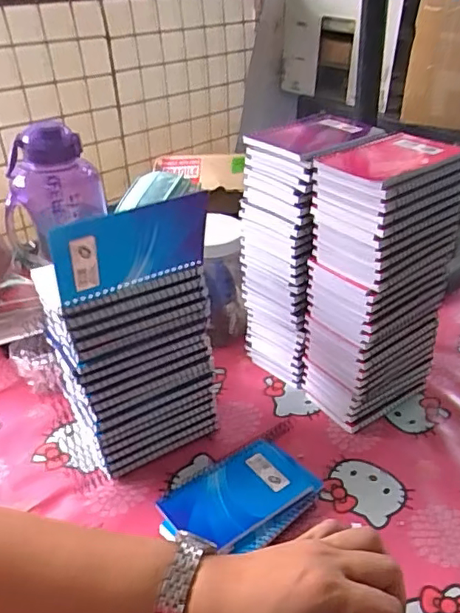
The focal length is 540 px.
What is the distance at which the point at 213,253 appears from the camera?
0.676 m

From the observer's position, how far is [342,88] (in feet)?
4.200

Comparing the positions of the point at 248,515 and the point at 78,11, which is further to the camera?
the point at 78,11

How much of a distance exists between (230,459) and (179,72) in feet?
2.678

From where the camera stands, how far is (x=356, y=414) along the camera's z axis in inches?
23.51

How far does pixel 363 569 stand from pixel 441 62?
0.901 metres

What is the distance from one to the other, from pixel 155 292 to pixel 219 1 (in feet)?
2.766

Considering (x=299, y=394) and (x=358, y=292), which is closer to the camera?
(x=358, y=292)

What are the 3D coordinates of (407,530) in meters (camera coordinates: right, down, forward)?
(0.169, 0.213, 0.490)

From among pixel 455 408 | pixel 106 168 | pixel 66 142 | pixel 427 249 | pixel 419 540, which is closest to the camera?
pixel 419 540

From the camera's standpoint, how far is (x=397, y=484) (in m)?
0.532

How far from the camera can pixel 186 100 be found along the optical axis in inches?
44.63

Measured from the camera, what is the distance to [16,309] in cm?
83.8

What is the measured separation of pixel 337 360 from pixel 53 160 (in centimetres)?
48.3

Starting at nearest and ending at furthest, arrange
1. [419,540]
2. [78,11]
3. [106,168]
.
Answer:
1. [419,540]
2. [78,11]
3. [106,168]

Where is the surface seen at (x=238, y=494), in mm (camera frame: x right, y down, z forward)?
(8, 183, 517)

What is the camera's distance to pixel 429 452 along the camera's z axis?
56.8 centimetres

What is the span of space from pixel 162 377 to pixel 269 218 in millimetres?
204

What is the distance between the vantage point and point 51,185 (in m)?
0.805

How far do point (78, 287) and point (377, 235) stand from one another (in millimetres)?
259

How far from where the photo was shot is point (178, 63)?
1083mm

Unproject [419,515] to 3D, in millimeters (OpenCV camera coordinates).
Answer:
(185, 204, 503)

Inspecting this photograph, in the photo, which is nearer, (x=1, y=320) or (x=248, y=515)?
(x=248, y=515)
